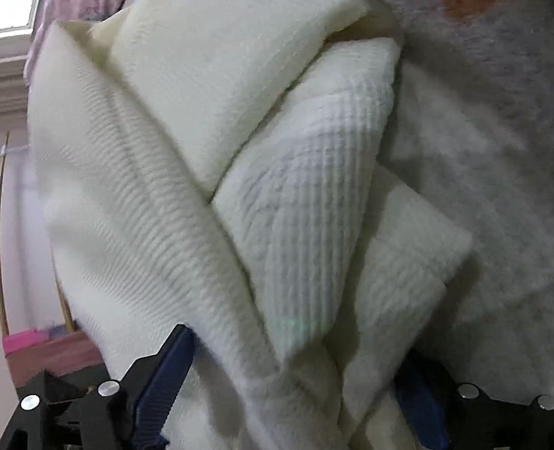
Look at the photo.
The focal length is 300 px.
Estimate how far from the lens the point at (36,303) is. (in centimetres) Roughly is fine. ~159 cm
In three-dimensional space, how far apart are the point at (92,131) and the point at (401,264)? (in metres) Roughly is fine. ~0.12 m
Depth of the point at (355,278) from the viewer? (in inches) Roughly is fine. ~3 in
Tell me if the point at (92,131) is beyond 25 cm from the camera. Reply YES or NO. NO
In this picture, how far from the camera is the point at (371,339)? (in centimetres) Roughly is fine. ~7 cm
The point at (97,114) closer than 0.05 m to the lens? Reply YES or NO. NO
